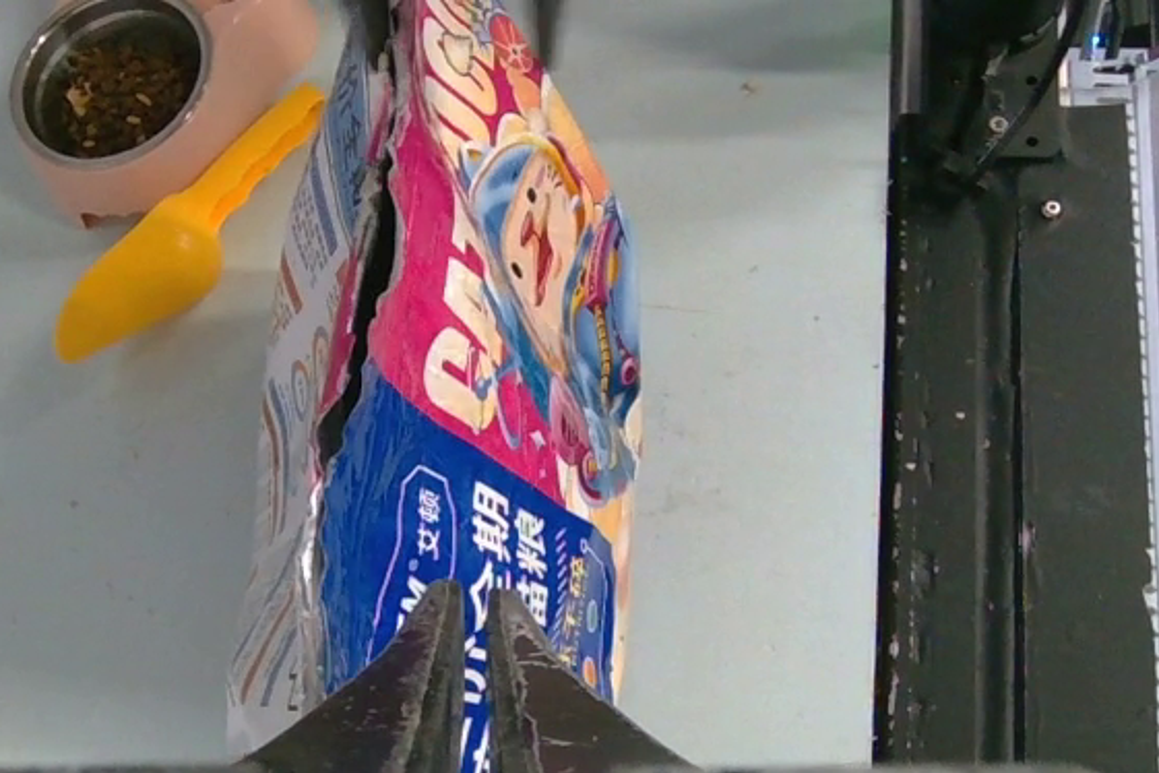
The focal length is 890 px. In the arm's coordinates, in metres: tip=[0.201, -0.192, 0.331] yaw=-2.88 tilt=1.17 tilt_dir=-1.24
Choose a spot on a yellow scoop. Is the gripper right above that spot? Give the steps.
Yellow scoop: at (147, 280)
Going straight down, the gripper lands at: (579, 704)
Error right in the image ~ -0.236 m
Error up in the image ~ 0.238 m
Image right, in the arm's axes = (cos(yaw), sin(yaw)) = (cos(-2.88), sin(-2.88)) = (-0.966, -0.259)
Image up, in the arm's axes = (-sin(yaw), cos(yaw)) = (0.259, -0.966)
Move = error right * image right + error up * image up = -0.236 * (-0.966, -0.259) + 0.238 * (0.259, -0.966) = (0.290, -0.169) m
New position = tip + move = (0.201, -0.192) + (0.290, -0.169) = (0.491, -0.361) m
Distance to move = sqrt(0.290**2 + (-0.169)**2) = 0.336 m
Lined up (within 0.02 m)? 0.336 >= 0.02, so no
